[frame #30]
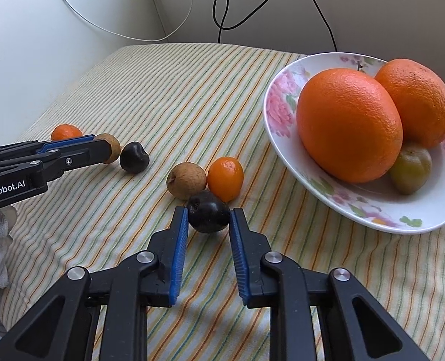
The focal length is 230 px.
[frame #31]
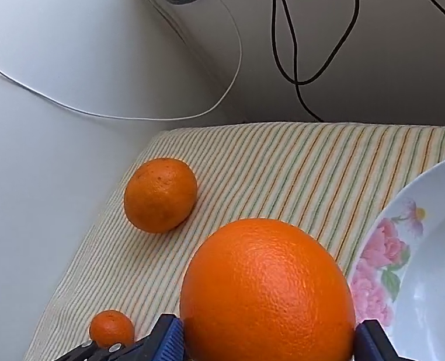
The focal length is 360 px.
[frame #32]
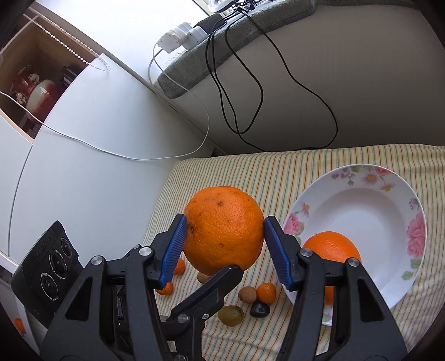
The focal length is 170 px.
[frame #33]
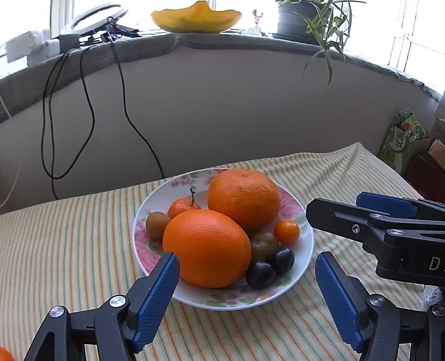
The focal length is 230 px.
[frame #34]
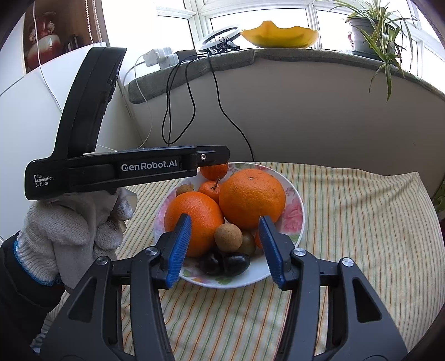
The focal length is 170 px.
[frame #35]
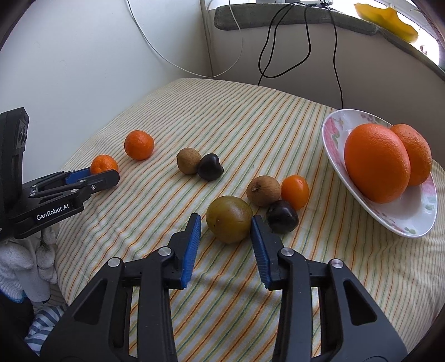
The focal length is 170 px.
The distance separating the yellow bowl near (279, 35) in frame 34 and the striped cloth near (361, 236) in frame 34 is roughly 37.7 centimeters.
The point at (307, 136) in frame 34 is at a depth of 37.2 centimeters.
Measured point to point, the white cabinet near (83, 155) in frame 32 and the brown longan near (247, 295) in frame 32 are 43.7 centimeters apart.
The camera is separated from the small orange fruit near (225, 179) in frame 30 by 14.2 centimeters.
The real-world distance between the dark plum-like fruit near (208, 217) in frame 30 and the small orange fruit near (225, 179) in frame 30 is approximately 3.2 centimeters.
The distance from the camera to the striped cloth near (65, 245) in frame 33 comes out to 21.8 centimeters.
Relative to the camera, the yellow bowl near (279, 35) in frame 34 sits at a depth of 24.3 centimeters.
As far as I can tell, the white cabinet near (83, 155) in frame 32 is 30.6 centimeters from the camera.
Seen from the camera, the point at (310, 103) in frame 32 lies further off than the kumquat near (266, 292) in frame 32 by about 14.2 centimeters.
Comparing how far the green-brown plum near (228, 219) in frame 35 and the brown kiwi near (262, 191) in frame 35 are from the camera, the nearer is the green-brown plum.
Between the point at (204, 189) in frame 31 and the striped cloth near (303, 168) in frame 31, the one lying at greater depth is the point at (204, 189) in frame 31.
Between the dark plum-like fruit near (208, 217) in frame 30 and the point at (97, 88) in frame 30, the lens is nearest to the dark plum-like fruit near (208, 217) in frame 30.
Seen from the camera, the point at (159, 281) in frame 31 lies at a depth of 29.9 centimeters.
